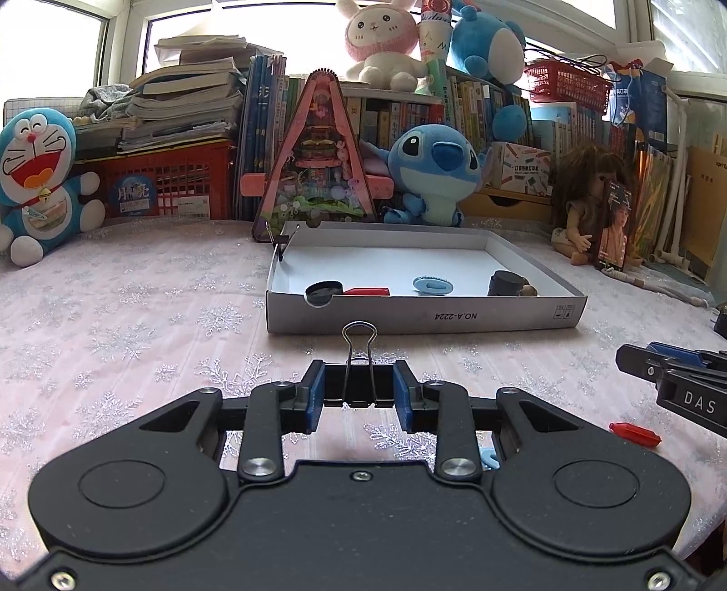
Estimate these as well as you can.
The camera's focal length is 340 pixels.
So how far is the phone at (613, 227) from the snowflake tablecloth at (136, 327), in cm?
=> 70.7 cm
So how far is the black binder clip at (359, 377) from the doll at (586, 200), in cm?
=> 61.5 cm
So how far is the white cardboard tray at (422, 313) from the black cylinder at (506, 283), in cm?
=> 11.7 cm
So how far is the spot at pixel (635, 422) from the spot at pixel (636, 333), in cm?
=> 17.0 cm
So how far is the spot at pixel (95, 428) from the spot at pixel (415, 105), in cm?
=> 64.3 cm
So how far is the spot at pixel (552, 30) from the spot at pixel (561, 210), in cm?
=> 55.4 cm
